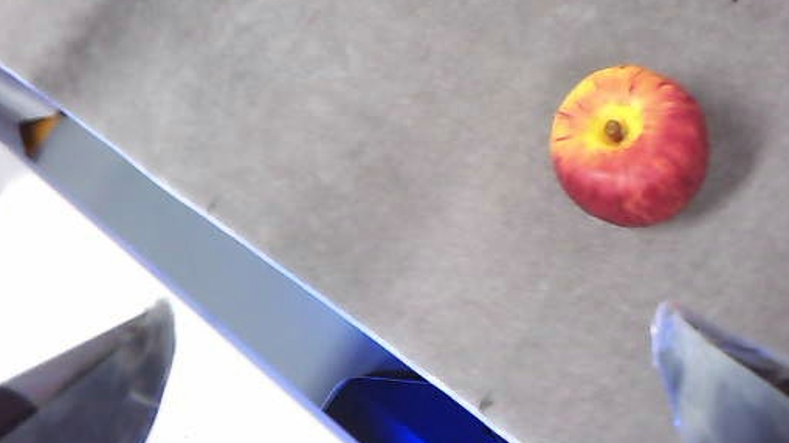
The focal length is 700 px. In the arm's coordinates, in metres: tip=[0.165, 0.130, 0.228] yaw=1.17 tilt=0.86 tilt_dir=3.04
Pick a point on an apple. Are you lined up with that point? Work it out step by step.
Apple: at (628, 144)
Going straight down, the gripper lands at: (570, 439)
Offset right in the image ≈ 0.043 m
Offset up in the image ≈ 0.113 m
Image right, in the arm's axes = (cos(yaw), sin(yaw)) = (cos(1.17), sin(1.17)) = (0.390, 0.921)
Image up, in the arm's axes = (-sin(yaw), cos(yaw)) = (-0.921, 0.390)
Move = offset right · image right + offset up · image up = 0.043 · (0.390, 0.921) + 0.113 · (-0.921, 0.390) = (-0.087, 0.084) m
New position = tip + move = (0.165, 0.130) + (-0.087, 0.084) = (0.078, 0.214) m
Distance to move = √((-0.087)² + 0.084²) = 0.121 m
Lined up (within 0.02 m)? 0.121 ≥ 0.02, so no
